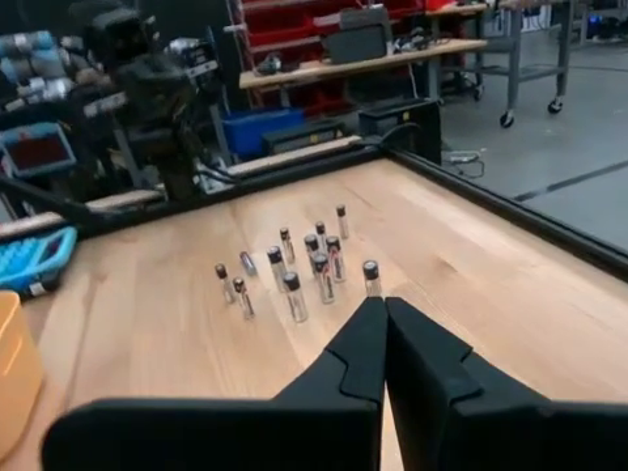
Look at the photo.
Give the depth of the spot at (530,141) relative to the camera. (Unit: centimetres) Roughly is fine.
It's 274cm away.
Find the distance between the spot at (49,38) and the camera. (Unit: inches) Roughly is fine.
It's 88in away.
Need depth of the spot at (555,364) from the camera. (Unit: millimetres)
Its depth is about 299mm.
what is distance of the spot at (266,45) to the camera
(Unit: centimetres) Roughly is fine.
275cm.
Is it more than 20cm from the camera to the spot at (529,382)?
yep
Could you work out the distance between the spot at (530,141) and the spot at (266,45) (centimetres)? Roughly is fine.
They're about 184cm apart.
